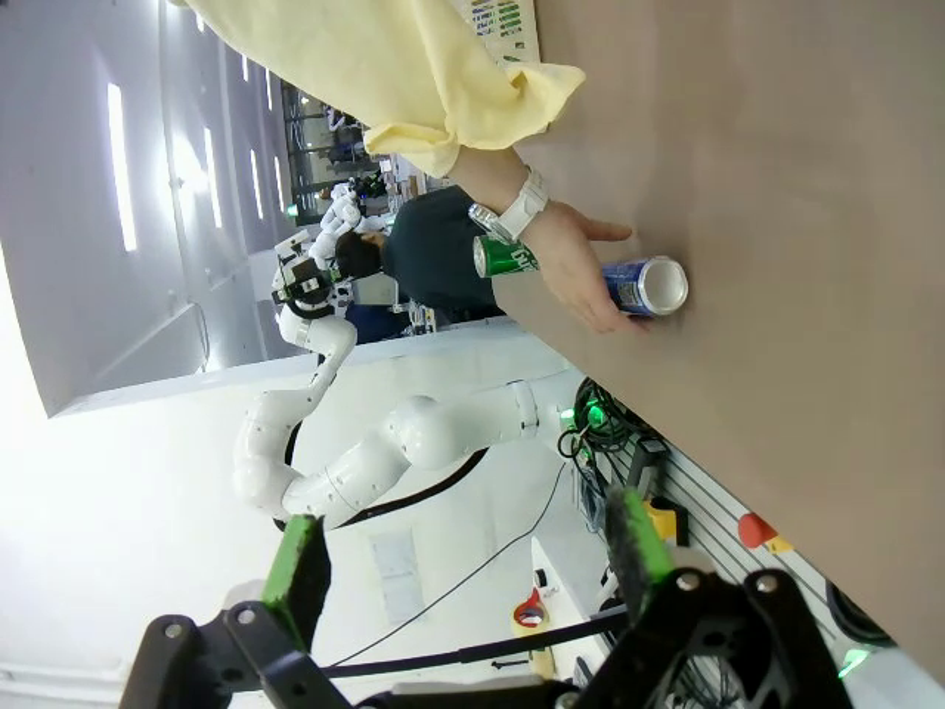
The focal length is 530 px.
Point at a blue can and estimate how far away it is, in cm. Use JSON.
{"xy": [650, 285], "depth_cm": 45.3}
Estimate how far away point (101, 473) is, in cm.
180.0
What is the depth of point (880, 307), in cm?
25.1
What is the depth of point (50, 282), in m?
1.836
